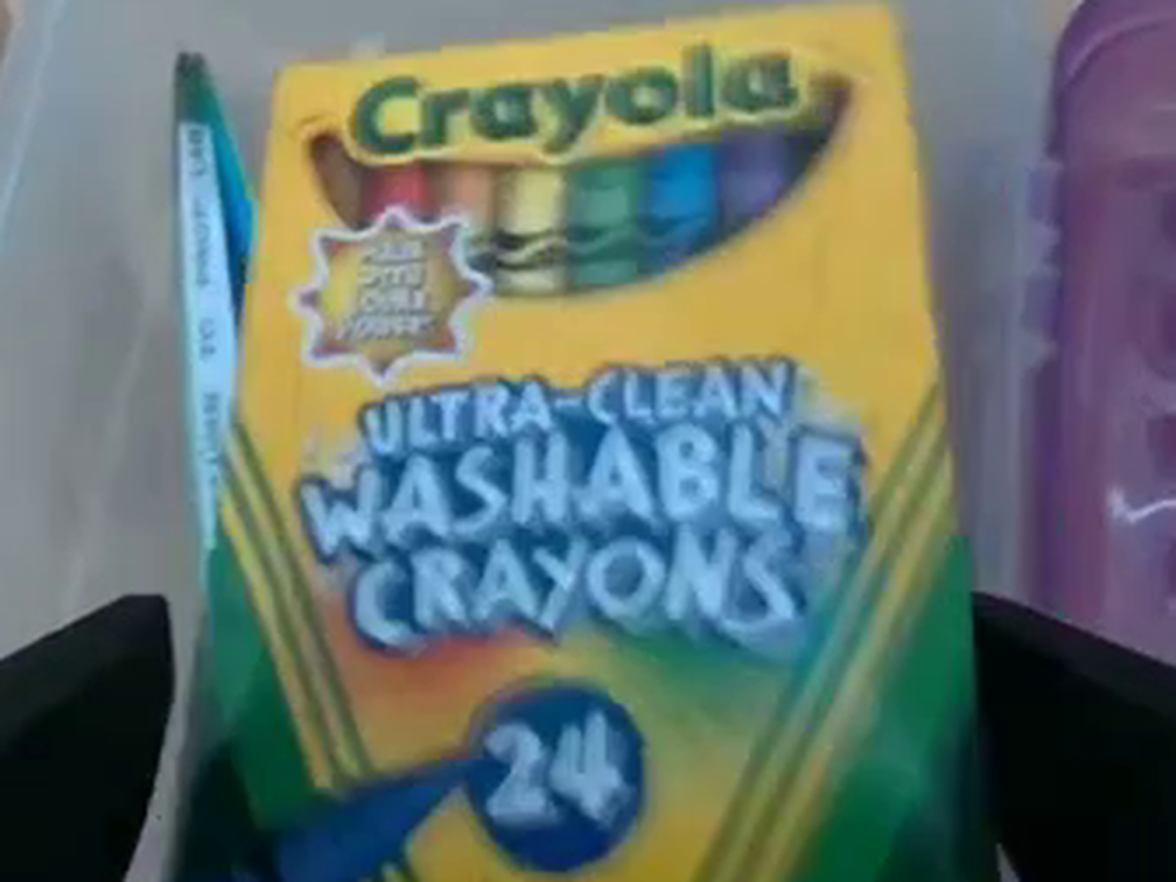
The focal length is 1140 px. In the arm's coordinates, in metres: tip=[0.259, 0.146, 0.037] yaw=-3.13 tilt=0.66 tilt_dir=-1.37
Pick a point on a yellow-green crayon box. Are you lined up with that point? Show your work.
Yellow-green crayon box: pixel (586, 733)
Going straight down, the gripper lands at: (556, 635)
Offset right in the picture: about 0.003 m
Offset up in the picture: about -0.009 m
Picture right, in the arm's axes = (cos(yaw), sin(yaw)) = (cos(-3.13), sin(-3.13)) = (-1.000, -0.012)
Picture up, in the arm's axes = (-sin(yaw), cos(yaw)) = (0.012, -1.000)
Move = offset right * picture right + offset up * picture up = 0.003 * (-1.000, -0.012) + (-0.009) * (0.012, -1.000) = (-0.003, 0.009) m
New position = tip + move = (0.259, 0.146) + (-0.003, 0.009) = (0.256, 0.155) m
Length of the move = sqrt((-0.003)^2 + 0.009^2) = 0.009 m
Lined up (within 0.02 m)? 0.009 < 0.02, so yes
